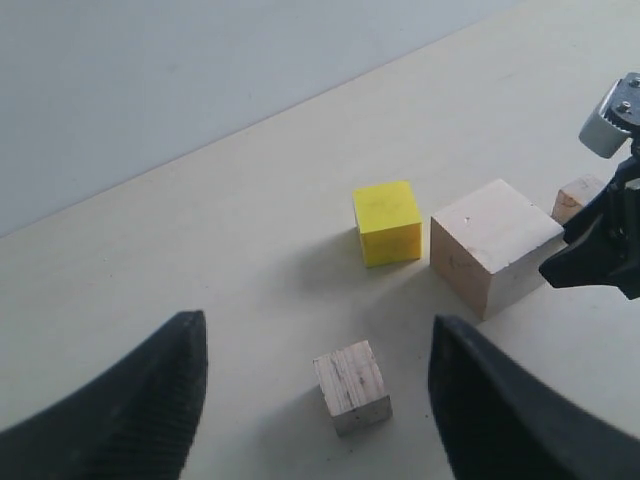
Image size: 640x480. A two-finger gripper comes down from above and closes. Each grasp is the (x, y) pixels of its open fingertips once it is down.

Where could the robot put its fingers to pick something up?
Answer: [[348, 231], [426, 217]]

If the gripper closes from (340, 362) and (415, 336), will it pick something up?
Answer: No

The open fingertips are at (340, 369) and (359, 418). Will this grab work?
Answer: No

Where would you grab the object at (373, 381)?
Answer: [[314, 406], [392, 377]]

